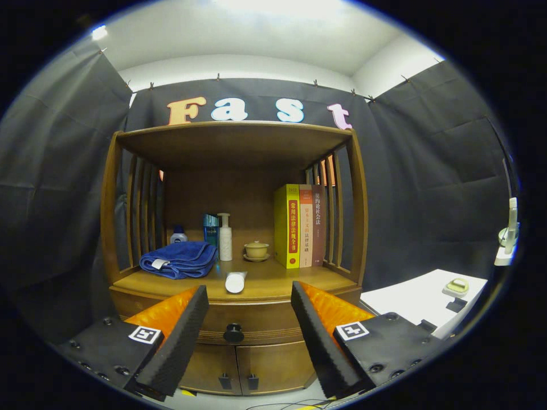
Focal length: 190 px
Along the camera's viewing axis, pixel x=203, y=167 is 69.6 cm out.
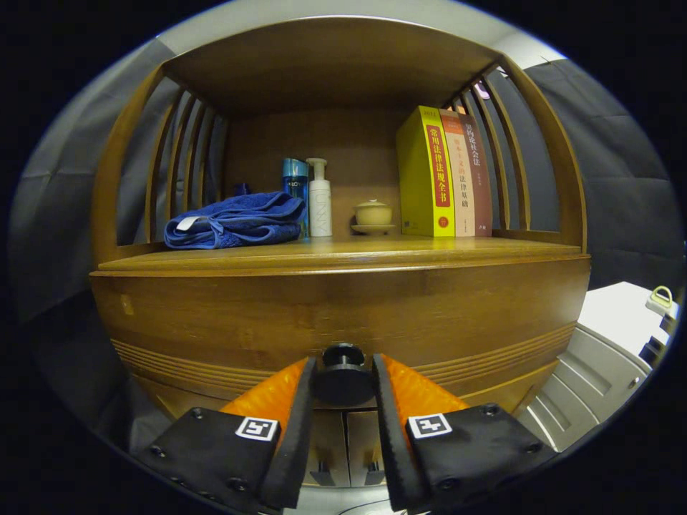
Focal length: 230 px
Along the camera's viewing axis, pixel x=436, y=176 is 39.2 cm out.
